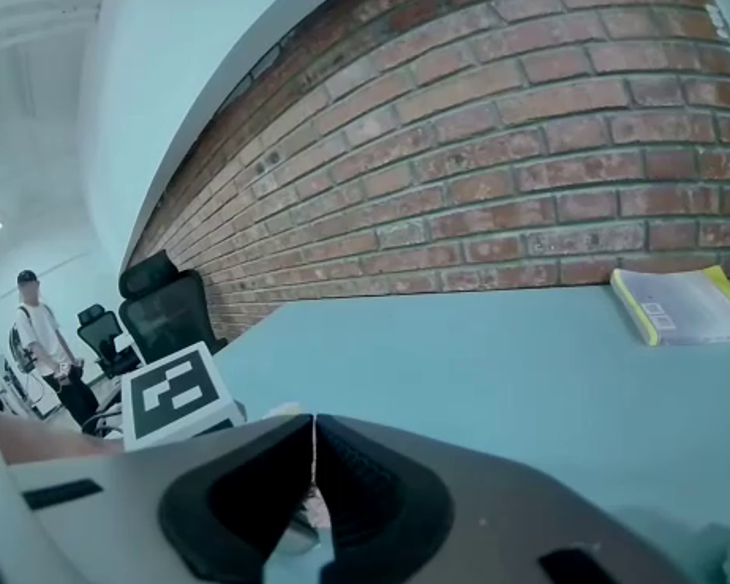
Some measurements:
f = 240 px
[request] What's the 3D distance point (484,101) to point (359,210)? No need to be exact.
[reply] approx 33 cm
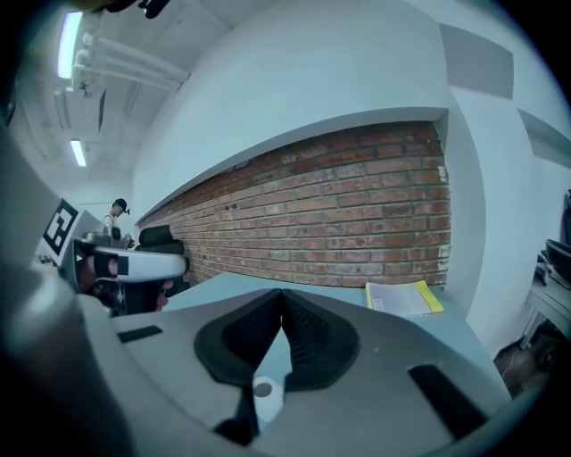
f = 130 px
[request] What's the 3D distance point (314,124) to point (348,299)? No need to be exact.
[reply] approx 67 cm
